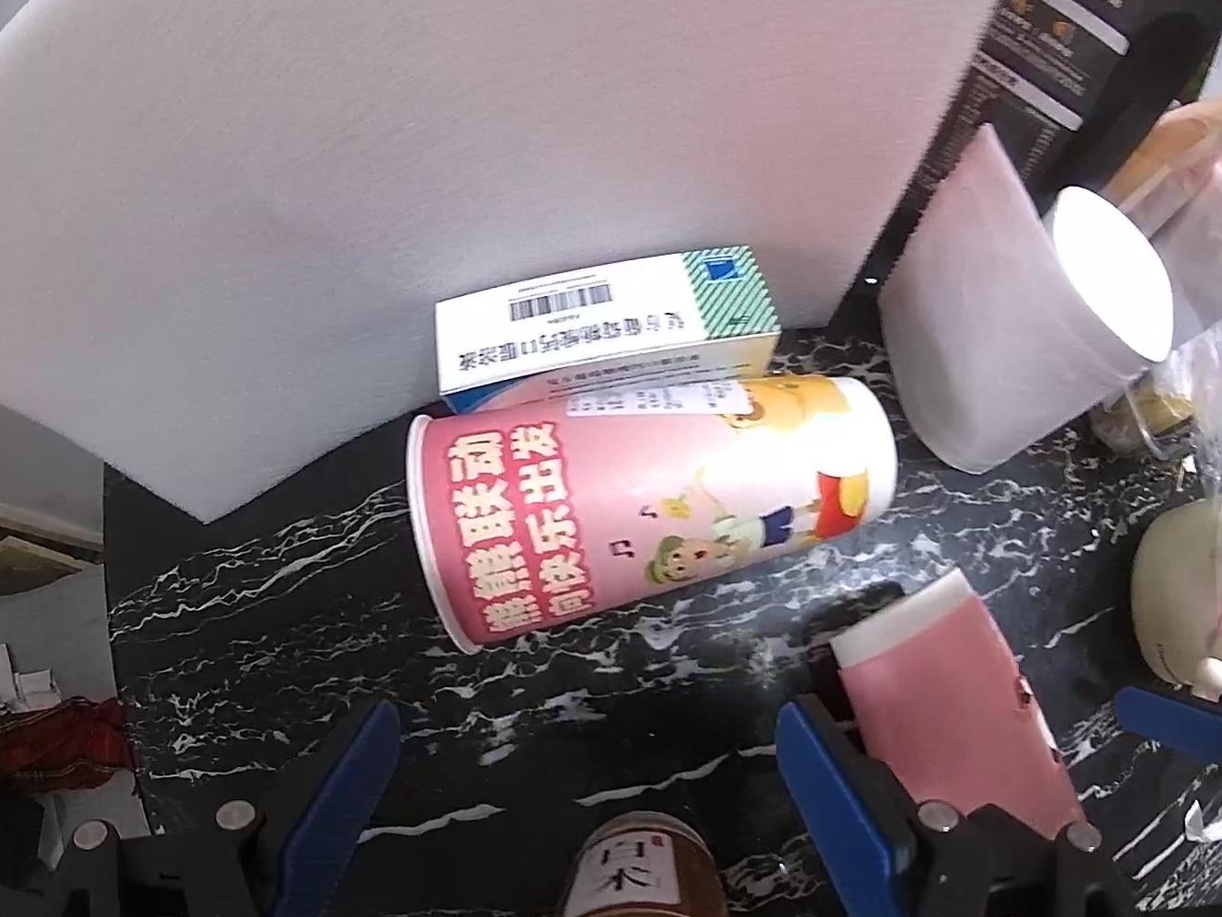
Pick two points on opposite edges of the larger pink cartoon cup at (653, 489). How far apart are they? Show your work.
Real size ≈ 6.9 cm
Endpoints: (623, 390), (683, 584)
Size in pixels = √((683 − 623)² + (584 − 390)²) = 203 px
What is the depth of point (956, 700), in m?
0.158
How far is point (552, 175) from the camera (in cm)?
14.3
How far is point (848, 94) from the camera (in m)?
0.109
